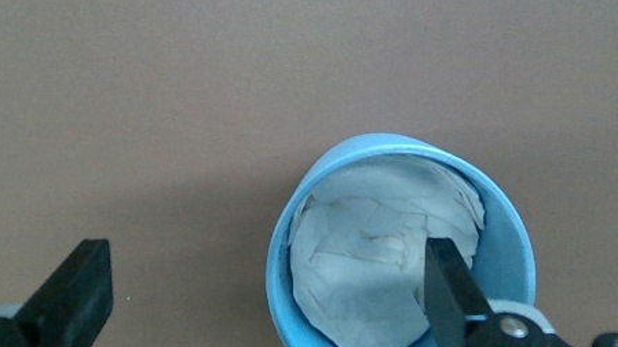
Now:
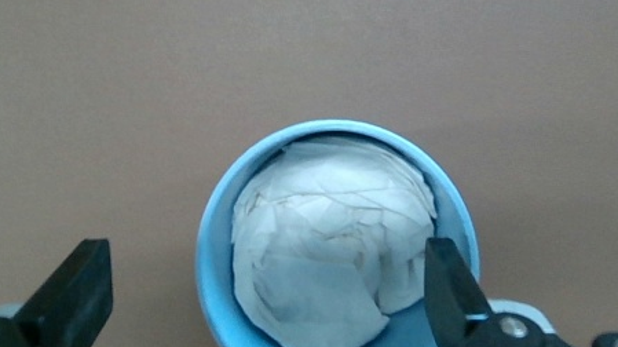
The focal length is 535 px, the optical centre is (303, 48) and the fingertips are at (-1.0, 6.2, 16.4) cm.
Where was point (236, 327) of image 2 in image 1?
[297, 326]
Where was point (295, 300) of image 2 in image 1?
[344, 300]
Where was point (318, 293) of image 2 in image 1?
[365, 293]
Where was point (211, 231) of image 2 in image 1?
[277, 233]
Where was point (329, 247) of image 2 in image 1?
[374, 247]
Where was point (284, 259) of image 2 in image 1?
[331, 258]
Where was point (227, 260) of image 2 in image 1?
[285, 261]
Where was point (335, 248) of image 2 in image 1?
[379, 248]
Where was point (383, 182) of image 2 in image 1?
[430, 190]
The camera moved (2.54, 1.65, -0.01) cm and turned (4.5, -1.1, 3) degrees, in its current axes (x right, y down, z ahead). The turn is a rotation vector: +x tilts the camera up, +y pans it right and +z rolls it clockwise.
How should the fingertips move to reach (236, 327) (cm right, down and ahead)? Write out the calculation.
Same point in image 1: (297, 326)
Lens distortion: small
Corrected for the turn = (297, 326) rotated by (-4.5, 1.1, -3) degrees = (324, 381)
Disparity in x = 324 - 236 = 88 px
Pixels from centre = 324 - 303 = 21 px
Depth = (focal length * move right - pixels from centre * move ahead) / disparity = (535 * 2.54 - 21 * (-0.01)) / 88 = (1358.9 - (-0.21)) / 88 = 1359.11 / 88 = 15.4 cm
Right of the camera = (x - centre x) * depth / focal length = (236 - 303) * 15.4 / 535 = -1.9 cm
Down from the camera = (y - centre y) * depth / focal length = (327 - 48) * 15.4 / 535 = 8.0 cm
Offset = (right, down, depth) - fingertips = (-1.9, 8.0, 15.4) - (-1.0, 6.2, 16.4) = (-0.9, 1.8, -1.0) cm
Would closing now pinch that exact spot? no
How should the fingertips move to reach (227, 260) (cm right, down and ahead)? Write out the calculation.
Same point in image 1: (285, 261)
Lens distortion: small
Corrected for the turn = (285, 261) rotated by (-4.5, 1.1, -3) degrees = (308, 312)
Disparity in x = 308 - 227 = 81 px
Pixels from centre = 308 - 303 = 5 px
Depth = (focal length * move right - pixels from centre * move ahead) / disparity = (535 * 2.54 - 5 * (-0.01)) / 81 = (1358.9 - (-0.05)) / 81 = 1358.95 / 81 = 16.8 cm
Right of the camera = (x - centre x) * depth / focal length = (227 - 303) * 16.8 / 535 = -2.4 cm
Down from the camera = (y - centre y) * depth / focal length = (260 - 48) * 16.8 / 535 = 6.7 cm
Offset = (right, down, depth) - fingertips = (-2.4, 6.7, 16.8) - (-1.0, 6.2, 16.4) = (-1.4, 0.5, 0.4) cm
Would closing now pinch that exact spot? yes
